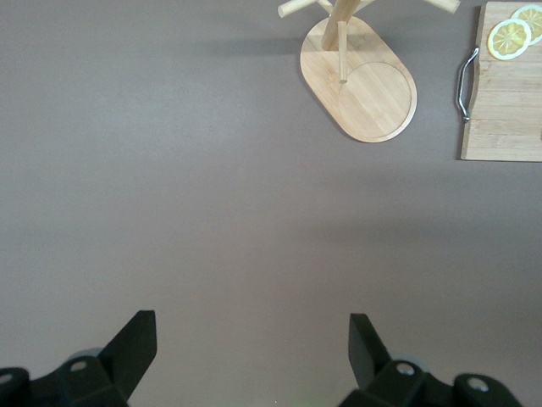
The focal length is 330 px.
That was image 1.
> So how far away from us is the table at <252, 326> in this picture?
roughly 63.0 cm
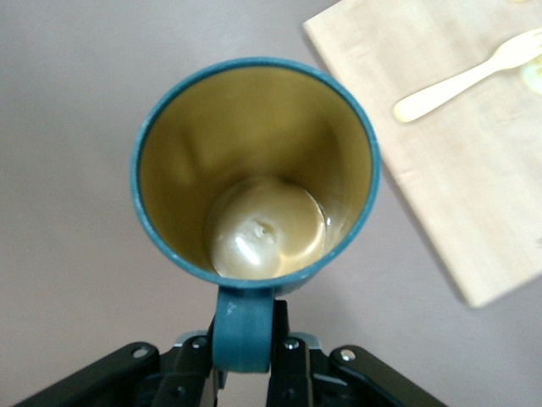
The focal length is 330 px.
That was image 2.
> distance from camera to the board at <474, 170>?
roughly 31.8 cm
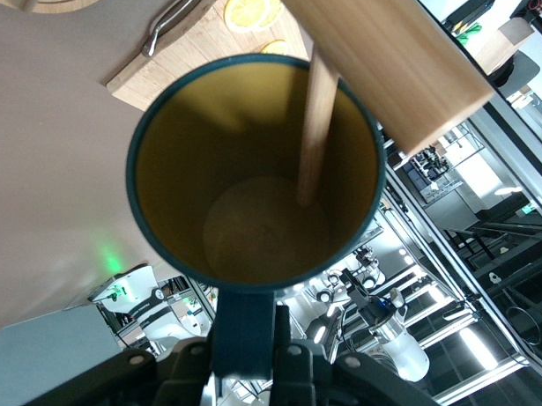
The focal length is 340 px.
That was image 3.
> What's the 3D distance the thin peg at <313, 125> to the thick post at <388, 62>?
roughly 4.2 cm
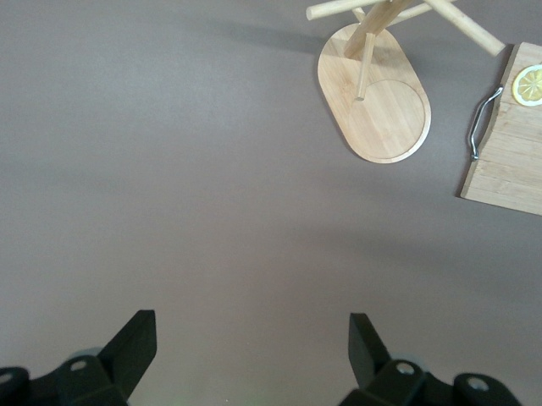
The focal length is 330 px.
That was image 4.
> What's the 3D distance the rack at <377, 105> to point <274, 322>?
roughly 41.5 cm
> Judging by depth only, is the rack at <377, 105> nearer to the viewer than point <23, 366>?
yes
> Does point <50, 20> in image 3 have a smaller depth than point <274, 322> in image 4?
yes
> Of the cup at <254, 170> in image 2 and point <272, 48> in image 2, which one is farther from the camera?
point <272, 48> in image 2
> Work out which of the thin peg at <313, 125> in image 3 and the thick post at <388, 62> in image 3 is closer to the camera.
the thick post
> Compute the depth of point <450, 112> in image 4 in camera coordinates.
roughly 51.4 cm
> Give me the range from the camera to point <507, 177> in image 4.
roughly 51.9 cm
